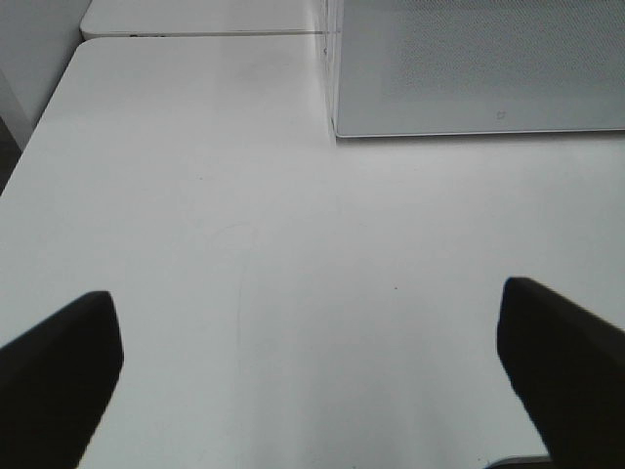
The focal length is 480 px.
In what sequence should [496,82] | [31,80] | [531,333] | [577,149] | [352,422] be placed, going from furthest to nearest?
[31,80]
[577,149]
[496,82]
[352,422]
[531,333]

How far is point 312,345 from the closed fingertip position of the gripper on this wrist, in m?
0.279

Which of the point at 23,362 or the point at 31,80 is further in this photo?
the point at 31,80

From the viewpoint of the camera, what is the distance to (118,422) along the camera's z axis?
13.85 inches

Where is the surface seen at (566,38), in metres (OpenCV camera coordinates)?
(0.243, -0.166, 0.462)

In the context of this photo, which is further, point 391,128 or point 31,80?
point 31,80

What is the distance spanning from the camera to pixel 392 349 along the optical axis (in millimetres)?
386

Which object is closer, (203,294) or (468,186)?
(203,294)

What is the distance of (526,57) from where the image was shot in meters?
0.474

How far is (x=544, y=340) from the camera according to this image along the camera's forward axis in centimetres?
10.2

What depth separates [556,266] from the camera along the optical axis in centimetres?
43.7

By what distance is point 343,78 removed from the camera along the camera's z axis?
1.567 ft

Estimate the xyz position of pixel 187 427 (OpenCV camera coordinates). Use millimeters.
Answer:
(-88, 154, 349)

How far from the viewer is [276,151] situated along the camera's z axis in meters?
0.540

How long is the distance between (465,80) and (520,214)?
0.476 feet

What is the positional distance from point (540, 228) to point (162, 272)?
357 mm

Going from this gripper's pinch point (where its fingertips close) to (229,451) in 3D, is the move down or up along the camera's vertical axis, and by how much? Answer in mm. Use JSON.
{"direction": "down", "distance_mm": 134}

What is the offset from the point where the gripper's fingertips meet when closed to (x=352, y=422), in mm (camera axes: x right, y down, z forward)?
(30, 119, 229)

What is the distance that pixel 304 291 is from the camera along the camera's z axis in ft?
1.384

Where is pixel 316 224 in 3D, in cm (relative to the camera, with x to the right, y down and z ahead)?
(0.6, 1.1, 47.1)

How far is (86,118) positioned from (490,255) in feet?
1.570

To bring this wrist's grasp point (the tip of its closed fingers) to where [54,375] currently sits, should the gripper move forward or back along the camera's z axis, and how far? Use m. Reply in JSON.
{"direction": "back", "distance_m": 0.028}

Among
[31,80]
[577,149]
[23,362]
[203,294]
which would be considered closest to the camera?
[23,362]

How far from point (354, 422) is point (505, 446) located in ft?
0.347

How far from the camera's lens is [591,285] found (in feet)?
1.391

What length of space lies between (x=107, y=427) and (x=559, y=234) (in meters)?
0.418

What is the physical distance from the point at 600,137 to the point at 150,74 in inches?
21.76
